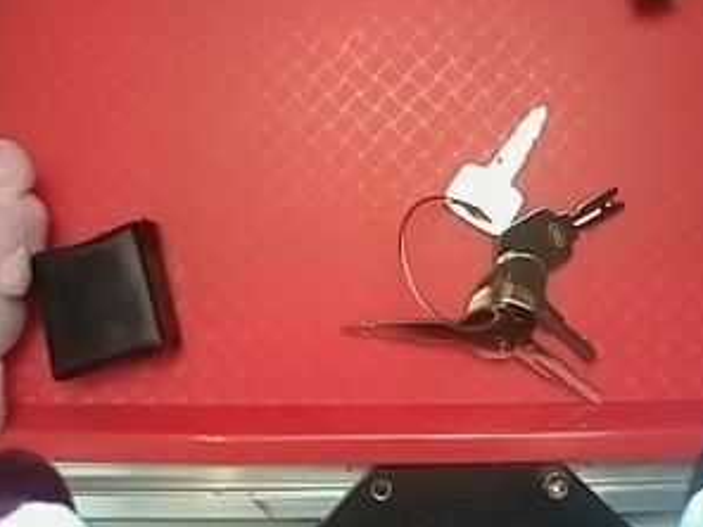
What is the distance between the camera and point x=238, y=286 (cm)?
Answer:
Close to 29.6 centimeters.
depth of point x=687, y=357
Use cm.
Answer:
Close to 29.1 centimeters.
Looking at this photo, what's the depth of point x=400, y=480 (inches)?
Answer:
Approximately 10.8 inches.
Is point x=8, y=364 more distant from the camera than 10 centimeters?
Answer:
yes
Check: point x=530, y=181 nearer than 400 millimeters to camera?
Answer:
yes
